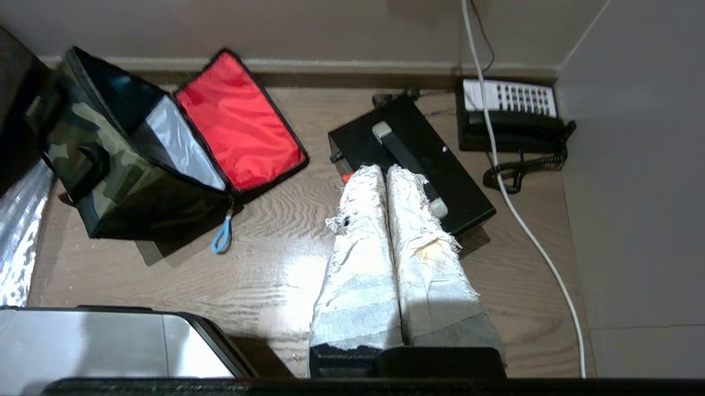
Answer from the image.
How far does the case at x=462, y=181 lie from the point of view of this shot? 57.1 centimeters
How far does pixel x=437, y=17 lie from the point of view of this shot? 64.4 centimeters
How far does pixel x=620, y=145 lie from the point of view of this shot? 55.5 centimeters
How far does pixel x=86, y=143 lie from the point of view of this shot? 52.8 centimeters
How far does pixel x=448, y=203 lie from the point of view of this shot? 55.5 centimeters
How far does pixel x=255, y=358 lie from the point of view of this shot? 62.7 centimeters
